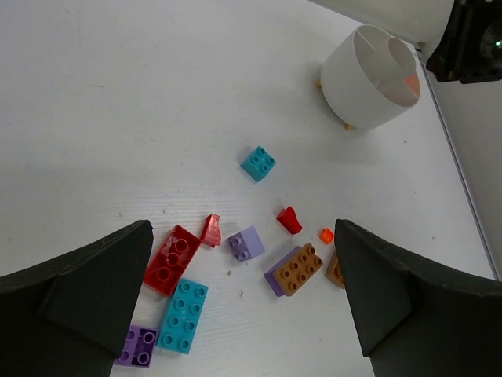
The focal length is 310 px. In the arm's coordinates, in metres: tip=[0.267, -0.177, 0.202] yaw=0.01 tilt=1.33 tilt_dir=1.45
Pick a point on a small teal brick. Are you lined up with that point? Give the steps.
Small teal brick: at (259, 164)
Going straight down, the gripper lands at: (160, 274)
Gap right in the picture: about 0.105 m
Gap up in the picture: about 0.142 m
Picture right, in the arm's axes = (cos(yaw), sin(yaw)) = (cos(0.01), sin(0.01)) = (1.000, 0.010)
Picture up, in the arm's axes = (-sin(yaw), cos(yaw)) = (-0.010, 1.000)
Move = gap right * picture right + gap up * picture up = 0.105 * (1.000, 0.010) + 0.142 * (-0.010, 1.000) = (0.104, 0.143) m
New position = tip + move = (0.267, -0.177) + (0.104, 0.143) = (0.371, -0.034) m
Length of the move = sqrt(0.104^2 + 0.143^2) = 0.177 m
Lined up (within 0.02 m)? 0.177 >= 0.02, so no
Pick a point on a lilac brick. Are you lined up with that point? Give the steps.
Lilac brick: at (246, 245)
Going straight down, the gripper lands at: (160, 274)
Gap right in the picture: about 0.084 m
Gap up in the picture: about 0.034 m
Picture right, in the arm's axes = (cos(yaw), sin(yaw)) = (cos(0.01), sin(0.01)) = (1.000, 0.010)
Picture up, in the arm's axes = (-sin(yaw), cos(yaw)) = (-0.010, 1.000)
Move = gap right * picture right + gap up * picture up = 0.084 * (1.000, 0.010) + 0.034 * (-0.010, 1.000) = (0.084, 0.035) m
New position = tip + move = (0.267, -0.177) + (0.084, 0.035) = (0.351, -0.142) m
Length of the move = sqrt(0.084^2 + 0.035^2) = 0.091 m
Lined up (within 0.02 m)? 0.091 >= 0.02, so no
